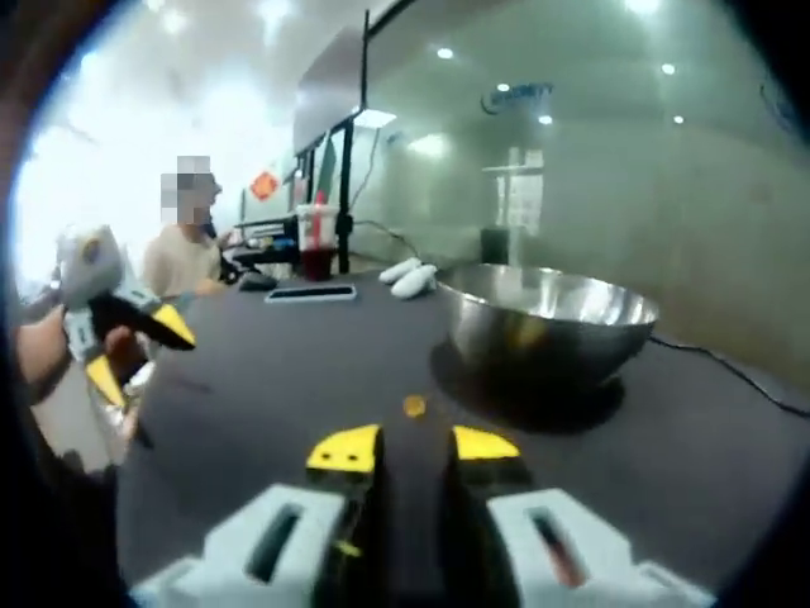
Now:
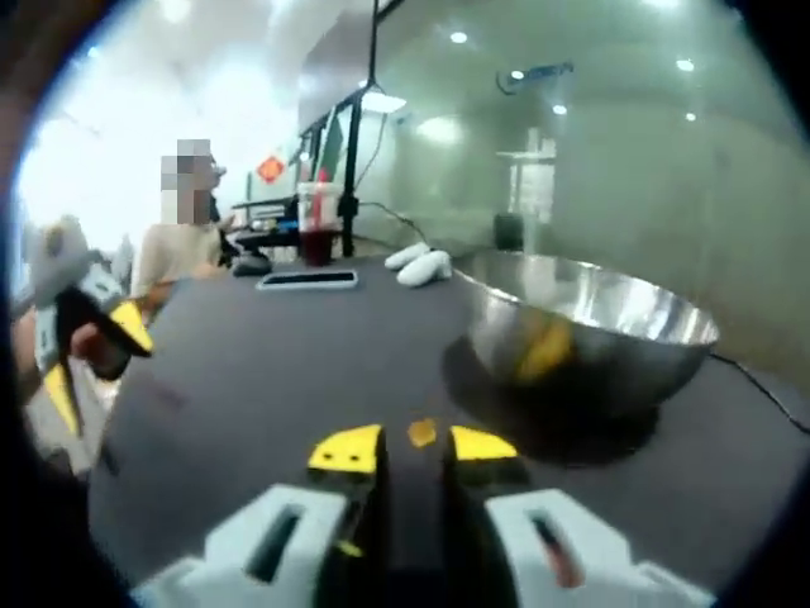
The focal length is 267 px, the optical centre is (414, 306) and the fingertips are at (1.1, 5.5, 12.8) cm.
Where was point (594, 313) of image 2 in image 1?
[558, 311]
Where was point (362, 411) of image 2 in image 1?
[361, 406]
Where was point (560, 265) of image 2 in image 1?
[526, 274]
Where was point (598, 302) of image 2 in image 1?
[561, 303]
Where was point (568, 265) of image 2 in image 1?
[533, 273]
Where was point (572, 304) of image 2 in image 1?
[537, 306]
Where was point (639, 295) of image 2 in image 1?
[597, 294]
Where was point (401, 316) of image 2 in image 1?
[395, 324]
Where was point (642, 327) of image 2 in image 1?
[599, 319]
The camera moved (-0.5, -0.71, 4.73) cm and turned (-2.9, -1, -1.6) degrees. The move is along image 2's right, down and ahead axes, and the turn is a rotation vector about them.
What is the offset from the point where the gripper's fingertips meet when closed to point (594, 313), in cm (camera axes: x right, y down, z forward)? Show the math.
Match in image 1: (558, 311)
Lens distortion: too large to triangulate
Depth by eye ≈ 20.3 cm
Right of the camera ≈ 16.2 cm
Down from the camera ≈ 0.6 cm
Offset = (right, down, depth) − fingertips = (16.2, 0.6, 20.3) − (1.1, 5.5, 12.8) = (15.1, -4.9, 7.5) cm
Is that point where the fingertips would close? no
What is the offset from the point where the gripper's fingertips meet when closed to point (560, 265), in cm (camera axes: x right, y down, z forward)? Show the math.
Match in image 1: (526, 274)
Lens distortion: too large to triangulate
Depth by eye ≈ 23.5 cm
Right of the camera ≈ 14.4 cm
Down from the camera ≈ -4.1 cm
Offset = (right, down, depth) − fingertips = (14.4, -4.1, 23.5) − (1.1, 5.5, 12.8) = (13.3, -9.6, 10.7) cm
Is that point where the fingertips would close? no
